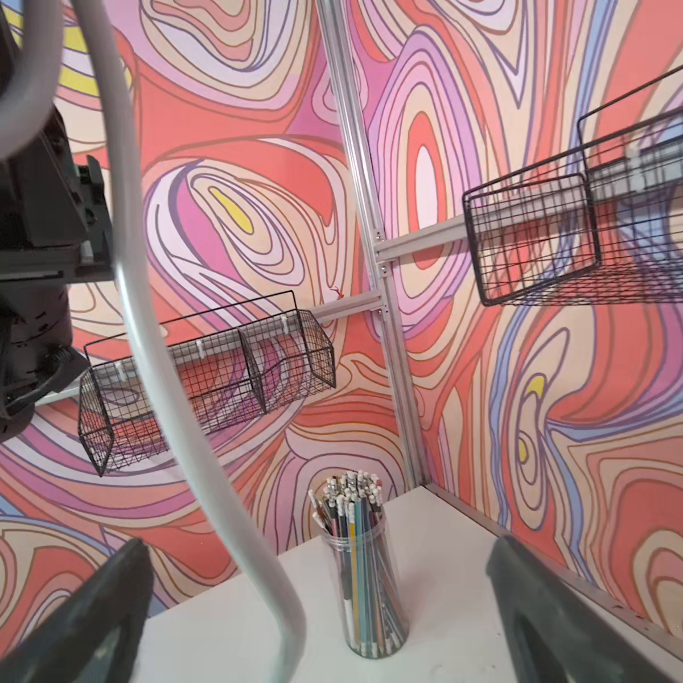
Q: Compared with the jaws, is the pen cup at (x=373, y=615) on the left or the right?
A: Right.
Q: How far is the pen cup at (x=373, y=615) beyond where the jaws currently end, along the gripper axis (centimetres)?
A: 20.6 cm.
